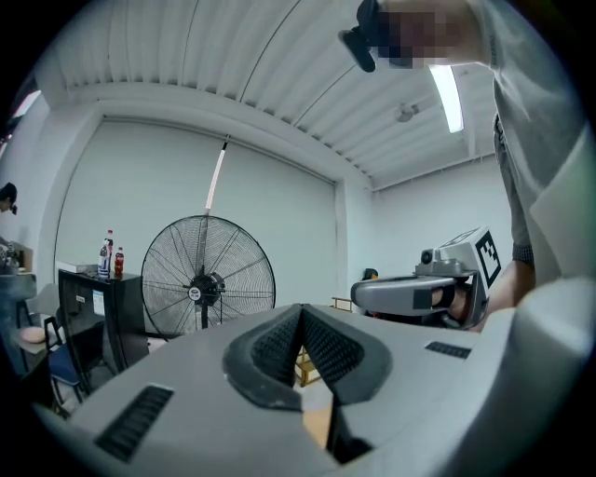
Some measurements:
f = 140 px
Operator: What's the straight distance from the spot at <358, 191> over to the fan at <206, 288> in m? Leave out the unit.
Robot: 2.35
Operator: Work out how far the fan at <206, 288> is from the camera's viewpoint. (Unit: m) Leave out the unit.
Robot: 0.60
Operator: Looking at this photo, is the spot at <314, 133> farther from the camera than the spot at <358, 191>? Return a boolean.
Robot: false
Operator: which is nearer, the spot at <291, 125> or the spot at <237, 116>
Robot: spot at <237, 116>
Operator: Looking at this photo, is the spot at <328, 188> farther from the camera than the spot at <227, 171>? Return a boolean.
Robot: true
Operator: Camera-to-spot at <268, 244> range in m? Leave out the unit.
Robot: 1.40
